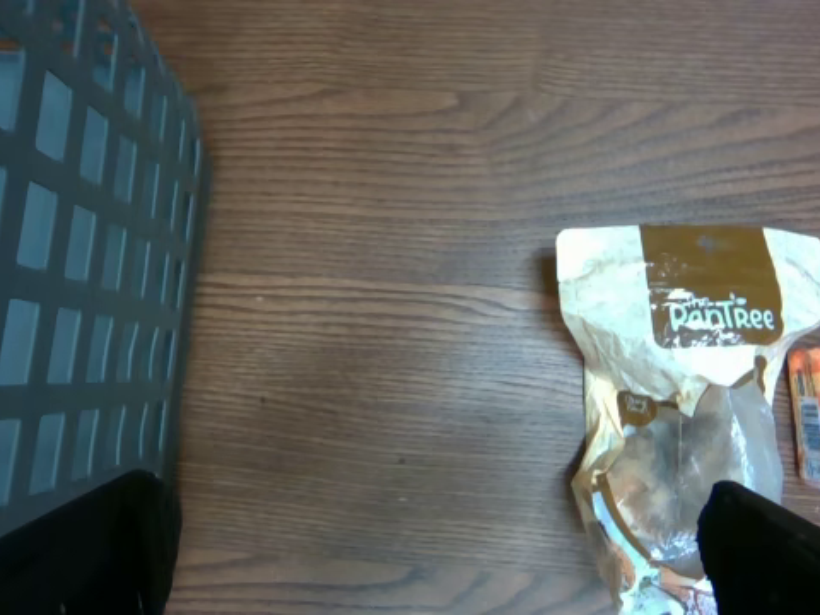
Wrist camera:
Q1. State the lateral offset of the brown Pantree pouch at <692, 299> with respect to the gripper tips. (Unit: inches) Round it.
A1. 5 inches to the right, more or less.

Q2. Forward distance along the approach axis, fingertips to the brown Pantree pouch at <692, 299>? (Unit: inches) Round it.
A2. 7 inches more.

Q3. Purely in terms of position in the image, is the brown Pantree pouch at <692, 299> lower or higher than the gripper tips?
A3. The brown Pantree pouch at <692, 299> is higher in the image.

